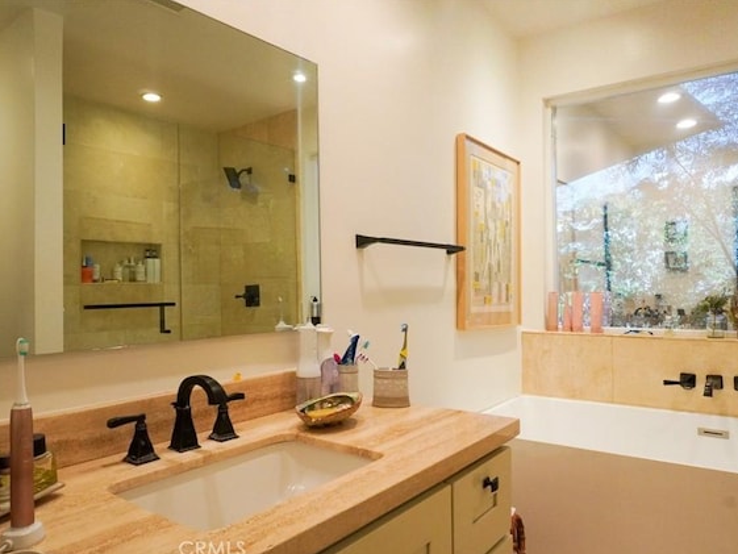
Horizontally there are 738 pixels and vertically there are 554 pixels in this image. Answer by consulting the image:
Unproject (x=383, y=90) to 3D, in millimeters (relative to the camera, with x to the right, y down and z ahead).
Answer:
(54, -701, 1915)

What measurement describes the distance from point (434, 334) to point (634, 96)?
1.95m

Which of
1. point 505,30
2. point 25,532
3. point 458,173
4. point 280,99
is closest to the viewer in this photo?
point 25,532

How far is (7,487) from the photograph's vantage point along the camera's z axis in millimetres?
788

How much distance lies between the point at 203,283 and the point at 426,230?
1.13m

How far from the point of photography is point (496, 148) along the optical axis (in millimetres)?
2814

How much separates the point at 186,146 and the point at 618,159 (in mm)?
2653

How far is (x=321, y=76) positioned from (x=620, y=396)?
2326 mm

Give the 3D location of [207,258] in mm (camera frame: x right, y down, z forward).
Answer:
(-411, -47, 1285)

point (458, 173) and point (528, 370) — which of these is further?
point (528, 370)

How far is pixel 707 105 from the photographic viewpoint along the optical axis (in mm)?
2775

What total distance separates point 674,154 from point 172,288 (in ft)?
9.24

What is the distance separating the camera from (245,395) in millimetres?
1286

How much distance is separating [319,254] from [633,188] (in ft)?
7.33

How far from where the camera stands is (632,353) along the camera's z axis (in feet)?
9.17

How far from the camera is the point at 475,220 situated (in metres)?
2.47

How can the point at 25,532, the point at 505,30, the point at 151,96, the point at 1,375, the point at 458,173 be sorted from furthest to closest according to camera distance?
the point at 505,30
the point at 458,173
the point at 151,96
the point at 1,375
the point at 25,532

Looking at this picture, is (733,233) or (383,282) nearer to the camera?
(383,282)

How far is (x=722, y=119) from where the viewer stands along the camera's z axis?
2.74 m

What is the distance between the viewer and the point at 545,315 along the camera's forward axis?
312 cm

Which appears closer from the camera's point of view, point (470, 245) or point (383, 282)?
point (383, 282)

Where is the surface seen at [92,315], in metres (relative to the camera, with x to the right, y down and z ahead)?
(-0.58, 0.08, 1.05)

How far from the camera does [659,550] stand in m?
1.91
